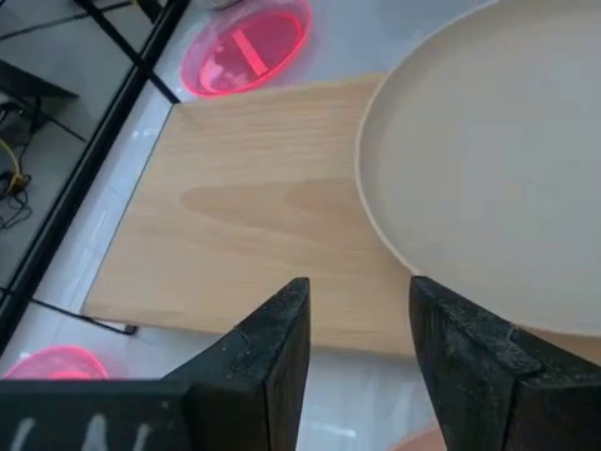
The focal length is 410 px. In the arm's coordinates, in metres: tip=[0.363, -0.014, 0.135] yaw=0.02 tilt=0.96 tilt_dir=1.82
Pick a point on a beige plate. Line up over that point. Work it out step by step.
Beige plate: pixel (539, 152)
Spot straight below the gripper: (412, 379)
Offset right in the picture: about 0.082 m
Offset up in the picture: about 0.108 m
Picture right, in the arm's axes = (cos(yaw), sin(yaw)) = (cos(0.02), sin(0.02)) = (1.000, 0.020)
Picture up, in the arm's axes = (-sin(yaw), cos(yaw)) = (-0.020, 1.000)
Move = offset right * picture right + offset up * picture up = 0.082 * (1.000, 0.020) + 0.108 * (-0.020, 1.000) = (0.080, 0.110) m
New position = tip + move = (0.363, -0.014) + (0.080, 0.110) = (0.443, 0.096) m
Length of the move = sqrt(0.080^2 + 0.110^2) = 0.136 m
Lined up already (within 0.02 m)? 0.136 >= 0.02, so no
